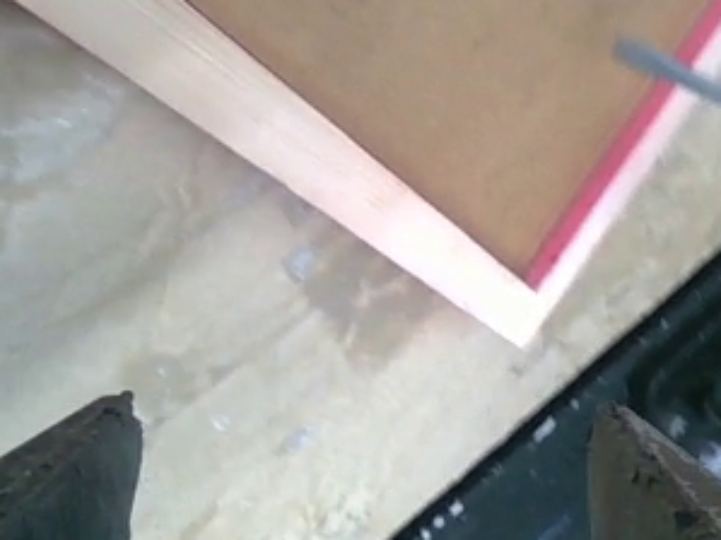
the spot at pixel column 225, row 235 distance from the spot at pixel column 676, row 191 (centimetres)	18.0
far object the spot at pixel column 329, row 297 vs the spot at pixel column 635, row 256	spot at pixel column 635, row 256
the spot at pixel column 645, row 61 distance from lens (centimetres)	25.3
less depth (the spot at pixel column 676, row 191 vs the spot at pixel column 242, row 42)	spot at pixel column 242, row 42
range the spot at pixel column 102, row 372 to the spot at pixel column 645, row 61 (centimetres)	14.8
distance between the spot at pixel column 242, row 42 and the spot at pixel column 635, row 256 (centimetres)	19.9
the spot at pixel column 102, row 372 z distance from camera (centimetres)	20.5
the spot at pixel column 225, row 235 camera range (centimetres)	20.9
